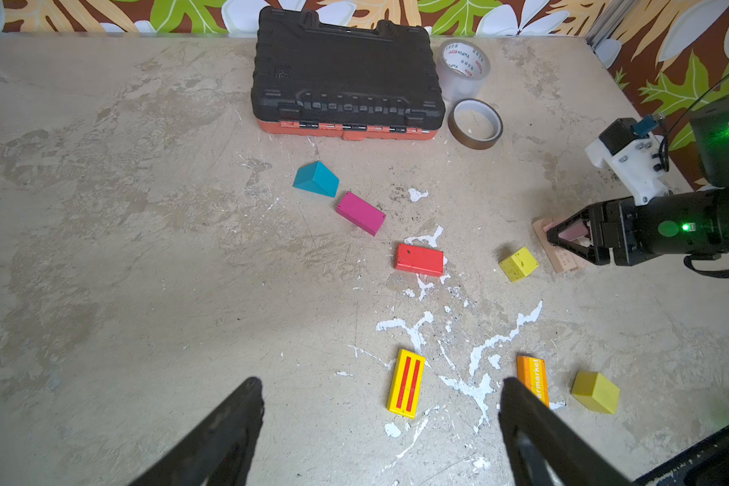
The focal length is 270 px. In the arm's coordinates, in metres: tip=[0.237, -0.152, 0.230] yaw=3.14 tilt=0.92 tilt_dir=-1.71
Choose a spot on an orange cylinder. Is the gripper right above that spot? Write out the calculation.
Orange cylinder: pixel (532, 377)
Spot straight below the gripper: (343, 386)
Gap right in the picture: about 0.215 m
Gap up in the picture: about 0.006 m
Picture right, in the arm's axes = (cos(yaw), sin(yaw)) = (cos(3.14), sin(3.14)) = (-1.000, 0.002)
Picture up, in the arm's axes = (-sin(yaw), cos(yaw)) = (-0.002, -1.000)
Move = gap right * picture right + gap up * picture up = 0.215 * (-1.000, 0.002) + 0.006 * (-0.002, -1.000) = (-0.215, -0.006) m
Goal = tip + move = (0.237, -0.152) + (-0.215, -0.006) = (0.022, -0.158) m
Distance to move = sqrt((-0.215)^2 + (-0.006)^2) = 0.215 m
Lined up (within 0.02 m)? 0.215 >= 0.02, so no
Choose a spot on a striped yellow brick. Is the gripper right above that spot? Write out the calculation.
Striped yellow brick: pixel (406, 383)
Spot straight below the gripper: (343, 386)
Gap right in the picture: about 0.066 m
Gap up in the picture: about 0.002 m
Picture right, in the arm's axes = (cos(yaw), sin(yaw)) = (cos(3.14), sin(3.14)) = (-1.000, 0.002)
Picture up, in the arm's axes = (-sin(yaw), cos(yaw)) = (-0.002, -1.000)
Move = gap right * picture right + gap up * picture up = 0.066 * (-1.000, 0.002) + 0.002 * (-0.002, -1.000) = (-0.066, -0.002) m
Goal = tip + move = (0.237, -0.152) + (-0.066, -0.002) = (0.171, -0.154) m
Distance to move = sqrt((-0.066)^2 + (-0.002)^2) = 0.066 m
Lined up (within 0.02 m)? 0.066 >= 0.02, so no
